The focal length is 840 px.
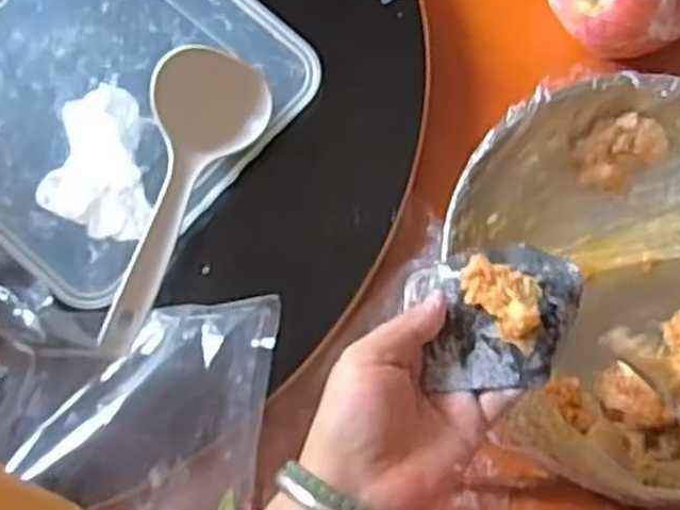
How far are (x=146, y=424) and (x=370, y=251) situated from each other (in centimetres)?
17.5

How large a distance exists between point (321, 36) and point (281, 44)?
0.098ft

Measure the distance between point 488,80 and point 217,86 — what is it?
21.1 cm

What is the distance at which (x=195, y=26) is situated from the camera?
22.42 inches

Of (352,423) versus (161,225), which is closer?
(352,423)

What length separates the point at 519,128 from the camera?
0.537m

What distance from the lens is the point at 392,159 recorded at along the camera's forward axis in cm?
55.5

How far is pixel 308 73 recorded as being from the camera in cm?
56.5

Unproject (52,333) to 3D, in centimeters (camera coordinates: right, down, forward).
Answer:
(-17.8, 4.8, 52.5)

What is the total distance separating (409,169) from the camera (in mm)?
556

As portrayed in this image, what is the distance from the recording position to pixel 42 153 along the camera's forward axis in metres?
0.556

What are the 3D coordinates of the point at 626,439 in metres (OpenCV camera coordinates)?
(0.180, 0.114, 0.536)

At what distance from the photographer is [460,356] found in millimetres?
434

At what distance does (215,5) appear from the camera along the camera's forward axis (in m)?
0.577

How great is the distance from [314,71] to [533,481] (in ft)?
0.990

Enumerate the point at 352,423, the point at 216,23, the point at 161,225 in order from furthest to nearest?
the point at 216,23 > the point at 161,225 > the point at 352,423

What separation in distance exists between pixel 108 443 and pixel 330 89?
0.267m

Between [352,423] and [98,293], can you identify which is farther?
[98,293]

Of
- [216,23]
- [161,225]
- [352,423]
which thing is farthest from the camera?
[216,23]

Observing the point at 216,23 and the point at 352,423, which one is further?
the point at 216,23

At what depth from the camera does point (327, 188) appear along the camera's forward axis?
0.555m

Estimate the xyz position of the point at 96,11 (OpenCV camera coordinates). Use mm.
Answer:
(-170, -171, 575)
